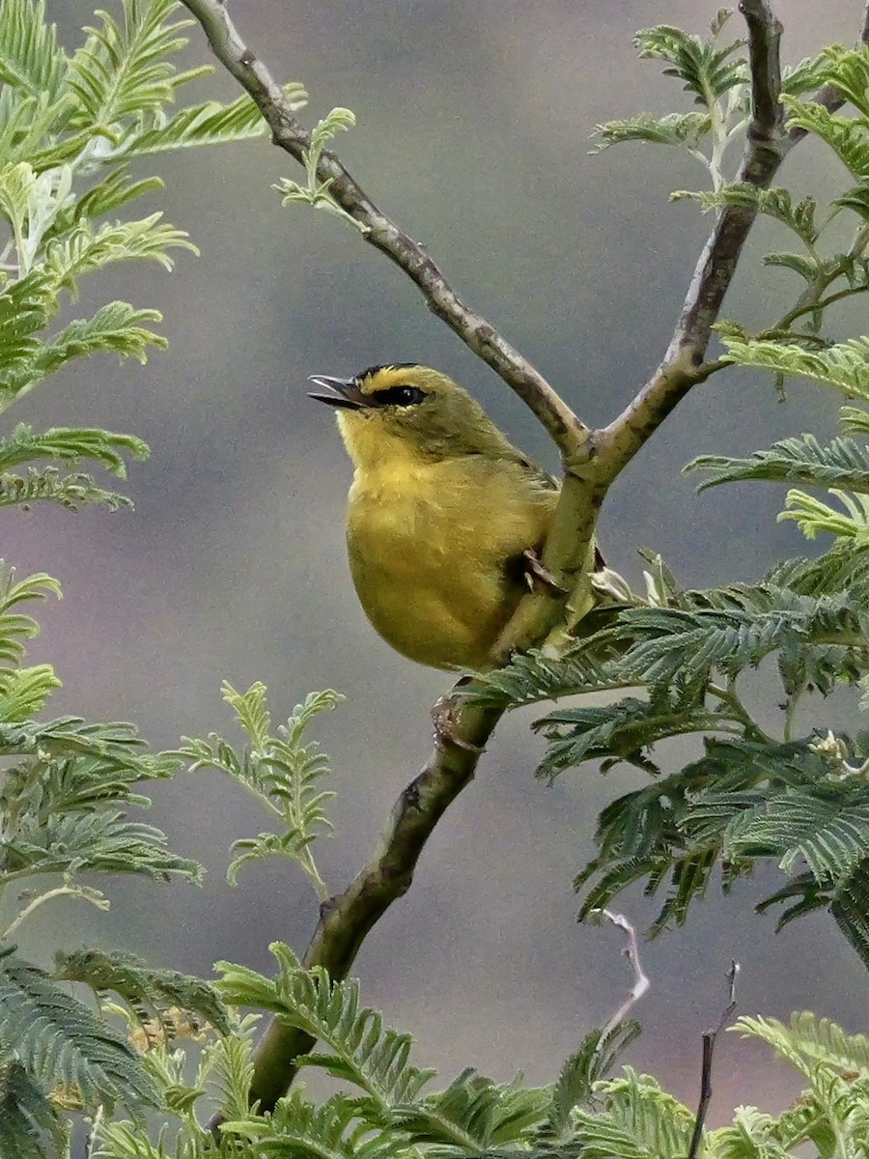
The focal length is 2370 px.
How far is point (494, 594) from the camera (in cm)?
67.9
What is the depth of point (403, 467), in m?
0.736
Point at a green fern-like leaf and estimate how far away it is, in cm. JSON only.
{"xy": [331, 1026], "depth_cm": 49.1}
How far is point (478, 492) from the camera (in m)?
0.712
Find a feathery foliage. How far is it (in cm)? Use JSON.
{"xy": [274, 777], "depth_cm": 58.0}
